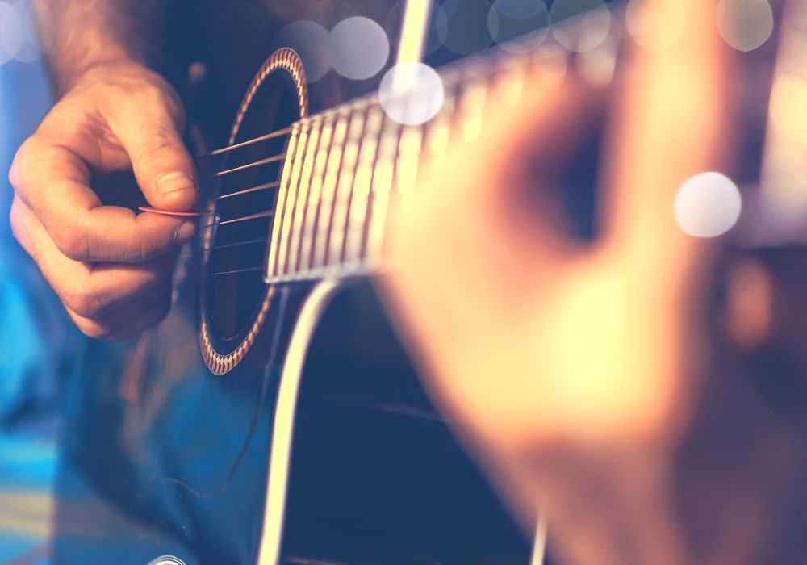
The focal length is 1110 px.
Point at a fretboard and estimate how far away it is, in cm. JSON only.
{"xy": [383, 164], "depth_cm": 31.3}
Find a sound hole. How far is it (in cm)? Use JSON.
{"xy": [247, 213], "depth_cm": 39.2}
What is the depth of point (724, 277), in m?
0.262
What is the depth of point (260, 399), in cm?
35.9
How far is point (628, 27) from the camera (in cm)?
26.8
